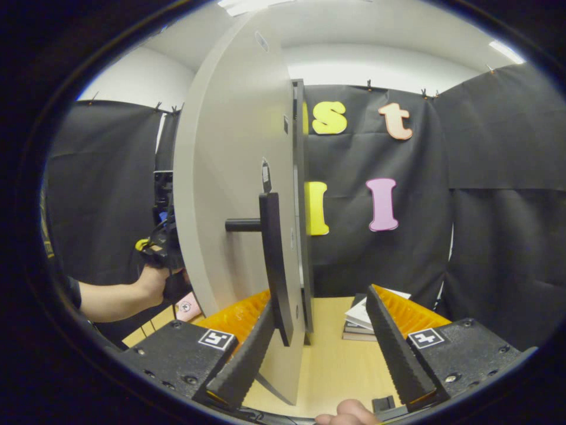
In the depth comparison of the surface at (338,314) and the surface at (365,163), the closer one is the surface at (338,314).
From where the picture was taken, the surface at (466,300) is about twenty-one inches away.
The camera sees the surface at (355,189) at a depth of thirty-seven inches.
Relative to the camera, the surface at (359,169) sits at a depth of thirty-seven inches.
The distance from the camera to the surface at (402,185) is thirty-four inches.
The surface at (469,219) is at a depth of twenty-four inches.
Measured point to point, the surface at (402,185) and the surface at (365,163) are ten inches apart.
